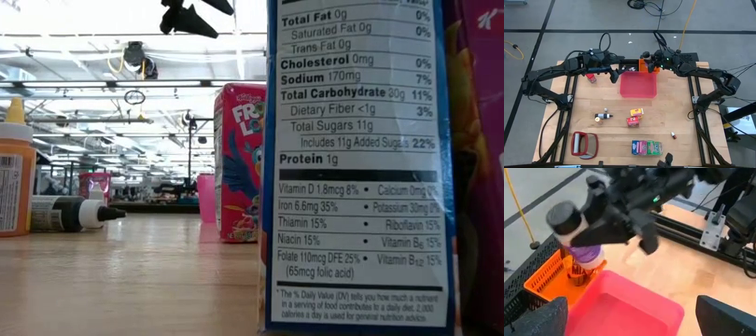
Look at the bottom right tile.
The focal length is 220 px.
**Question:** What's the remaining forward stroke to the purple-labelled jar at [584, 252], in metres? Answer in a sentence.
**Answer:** Measured along the approach axis, the fingertips are short of the purple-labelled jar at [584, 252] by 0.236 metres.

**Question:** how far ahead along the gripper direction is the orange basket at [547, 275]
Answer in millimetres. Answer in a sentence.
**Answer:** For the fingertips to be even with the orange basket at [547, 275], the arm must advance 359 millimetres.

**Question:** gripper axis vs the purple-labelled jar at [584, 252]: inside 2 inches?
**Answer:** no

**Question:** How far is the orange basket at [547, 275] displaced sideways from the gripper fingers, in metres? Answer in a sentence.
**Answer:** The left-right offset of the orange basket at [547, 275] with respect to the end effector is 0.149 metres left.

